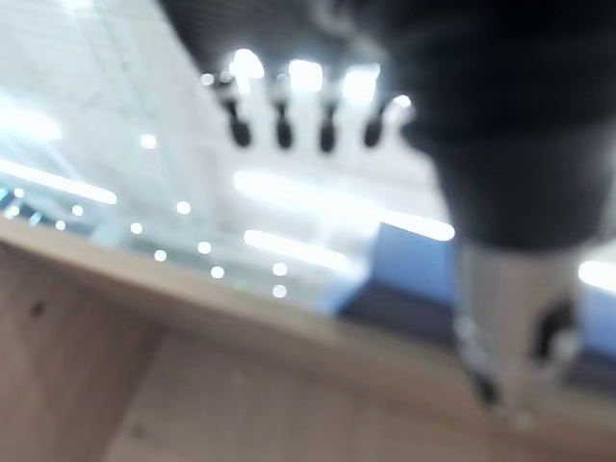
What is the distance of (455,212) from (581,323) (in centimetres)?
9.3

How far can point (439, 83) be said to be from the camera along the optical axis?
5.9cm

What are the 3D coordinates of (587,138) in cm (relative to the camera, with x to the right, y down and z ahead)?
(5.2, -2.1, 5.8)

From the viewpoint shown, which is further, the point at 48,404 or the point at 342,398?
the point at 342,398

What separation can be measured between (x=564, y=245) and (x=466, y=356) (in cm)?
7.7

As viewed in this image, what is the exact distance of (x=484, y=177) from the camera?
0.220ft

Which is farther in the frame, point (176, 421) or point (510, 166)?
point (176, 421)

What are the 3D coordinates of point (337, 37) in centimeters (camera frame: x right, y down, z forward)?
(0.5, -5.1, 7.2)

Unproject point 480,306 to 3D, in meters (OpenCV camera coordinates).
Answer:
(0.062, 0.022, 0.113)

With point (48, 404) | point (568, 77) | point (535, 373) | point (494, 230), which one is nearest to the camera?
point (568, 77)

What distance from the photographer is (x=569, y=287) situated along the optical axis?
9.8 centimetres

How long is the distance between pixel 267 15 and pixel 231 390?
0.43m

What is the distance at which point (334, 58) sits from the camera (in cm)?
8.2

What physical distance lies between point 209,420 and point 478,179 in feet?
1.45

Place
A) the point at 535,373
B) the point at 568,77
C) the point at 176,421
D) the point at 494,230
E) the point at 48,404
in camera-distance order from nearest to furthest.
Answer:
the point at 568,77 → the point at 494,230 → the point at 535,373 → the point at 48,404 → the point at 176,421

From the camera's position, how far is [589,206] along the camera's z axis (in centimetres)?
6.7

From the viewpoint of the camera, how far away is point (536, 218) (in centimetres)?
6.9

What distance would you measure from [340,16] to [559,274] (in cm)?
9.6

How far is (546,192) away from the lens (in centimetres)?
6.5

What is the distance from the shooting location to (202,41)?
0.285 feet

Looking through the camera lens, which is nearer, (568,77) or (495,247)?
(568,77)

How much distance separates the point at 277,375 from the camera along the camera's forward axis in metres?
0.42

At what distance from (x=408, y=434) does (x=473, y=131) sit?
43.3cm
